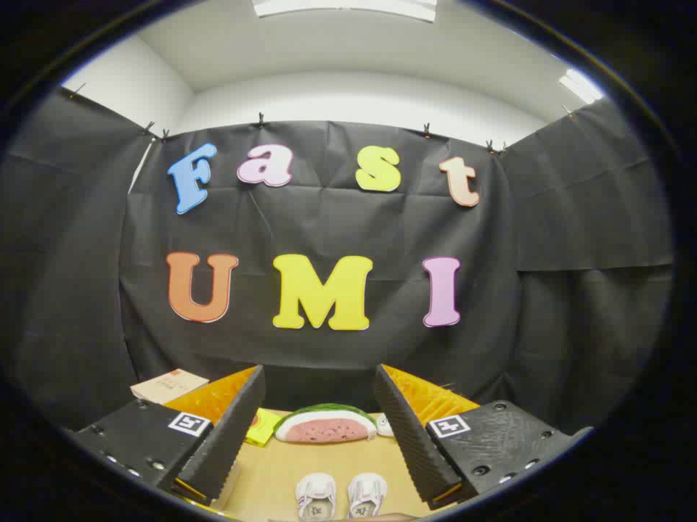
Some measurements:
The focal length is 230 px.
Question: How far are the point at (x=515, y=293) and the cardboard-coloured box at (x=169, y=386) from each other (mm)? Leave out the unit.
Answer: 1483

Question: How far off is the cardboard-coloured box at (x=169, y=386) from whoever took this picture (mm)? Leave out the unit.
Answer: 494

Question: Compare the watermelon-slice toy at (x=327, y=423) with the point at (x=515, y=293): which one is closer to the camera?
Answer: watermelon-slice toy at (x=327, y=423)

